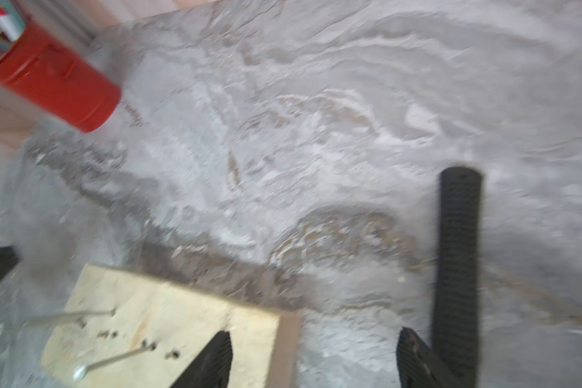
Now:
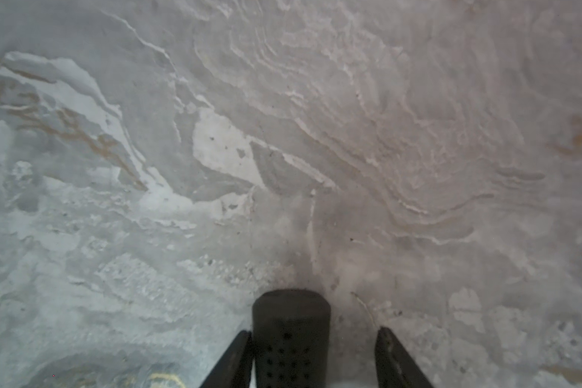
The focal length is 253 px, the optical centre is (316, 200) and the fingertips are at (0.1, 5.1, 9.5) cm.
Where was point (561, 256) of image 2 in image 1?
out of view
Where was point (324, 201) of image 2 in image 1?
[476, 140]
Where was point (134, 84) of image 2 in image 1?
[379, 97]
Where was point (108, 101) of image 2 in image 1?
[366, 103]
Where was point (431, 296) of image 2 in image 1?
[549, 187]
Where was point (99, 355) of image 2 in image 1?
[342, 206]
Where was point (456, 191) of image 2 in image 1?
[561, 135]
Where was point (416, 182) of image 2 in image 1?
[533, 132]
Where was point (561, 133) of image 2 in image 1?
out of view
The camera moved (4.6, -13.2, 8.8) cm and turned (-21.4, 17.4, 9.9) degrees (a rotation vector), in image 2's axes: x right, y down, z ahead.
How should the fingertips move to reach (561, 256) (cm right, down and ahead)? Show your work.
Same point in image 1: out of view, so can't triangulate
Depth ~ 9.6 cm
Right of the camera = (x - centre x) * depth / focal length = (561 - 316) * 9.6 / 253 = 9.3 cm
Down from the camera = (y - centre y) * depth / focal length = (256 - 200) * 9.6 / 253 = 2.1 cm
From the fingertips = (right, down, depth) - fingertips = (9.3, 2.1, 9.6) - (0.1, 5.1, 9.5) = (9.2, -3.0, 0.1) cm
Between the fingers? no
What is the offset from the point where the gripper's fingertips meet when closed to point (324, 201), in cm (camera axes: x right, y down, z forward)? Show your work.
Same point in image 1: (476, 140)
Lens distortion: small
With the camera's turn undone = (476, 140) rotated by (21.4, -17.4, -9.9) degrees = (381, 18)
Shift in y = 18 - 201 = -183 px
Pixels from centre = 18 - 200 = -182 px
Depth = (focal length * move down - pixels from centre * move ahead) / shift = (253 * (-13.2) - (-182) * 8.8) / (-183) = (-3339.6 - (-1601.6)) / (-183) = -1738 / (-183) = 9.5 cm
Right of the camera = (x - centre x) * depth / focal length = (324 - 316) * 9.5 / 253 = 0.3 cm
Down from the camera = (y - centre y) * depth / focal length = (201 - 200) * 9.5 / 253 = 0.0 cm
From the fingertips = (right, down, depth) - fingertips = (0.3, 0.0, 9.5) - (0.1, 5.1, 9.5) = (0.2, -5.1, 0.0) cm
Between the fingers? no
